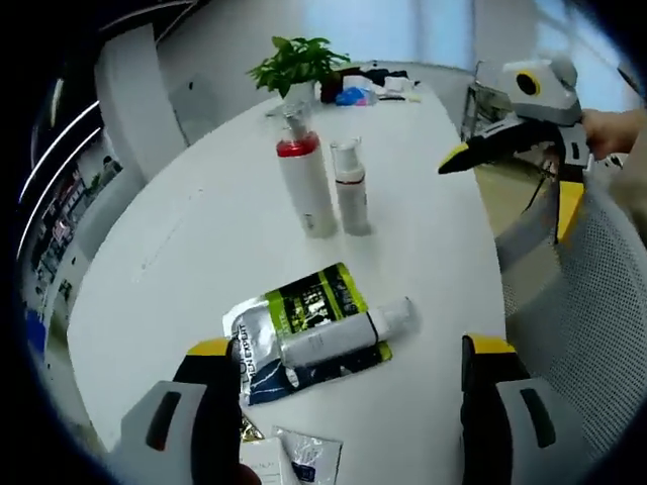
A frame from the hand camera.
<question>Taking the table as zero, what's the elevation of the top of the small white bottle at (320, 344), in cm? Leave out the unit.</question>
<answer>3.5</answer>
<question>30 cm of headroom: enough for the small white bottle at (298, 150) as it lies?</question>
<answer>yes</answer>
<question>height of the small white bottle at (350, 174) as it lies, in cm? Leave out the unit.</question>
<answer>11.6</answer>
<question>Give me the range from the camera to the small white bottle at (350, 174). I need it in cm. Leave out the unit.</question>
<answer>20.1</answer>
